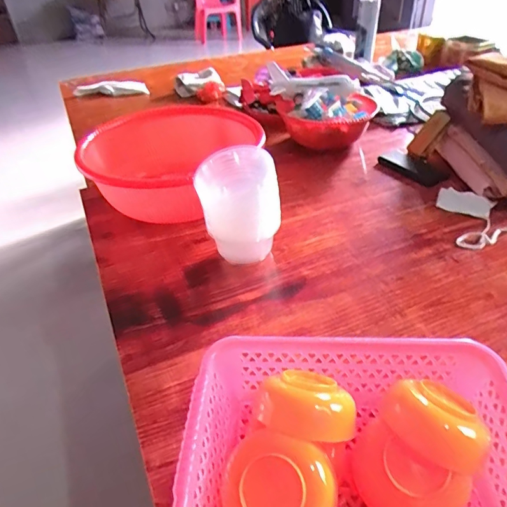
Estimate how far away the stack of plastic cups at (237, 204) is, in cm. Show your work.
Edges: (237, 145), (237, 264)
True span parallel to the image plane ≈ 18.9 cm
Apparent span = 264 - 145 = 119 px
Focal length ≈ 420 px
Depth = focal length * true span / apparent span = 420 * 18.9 / 119 = 66.7 cm
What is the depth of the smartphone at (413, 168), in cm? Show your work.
Edges: (385, 152), (442, 181)
True span parallel to the image plane ≈ 13.3 cm
Apparent span = sqrt((442 - 385)^2 + (181 - 152)^2) = 64 px
Depth = focal length * true span / apparent span = 420 * 13.3 / 64 = 87.3 cm
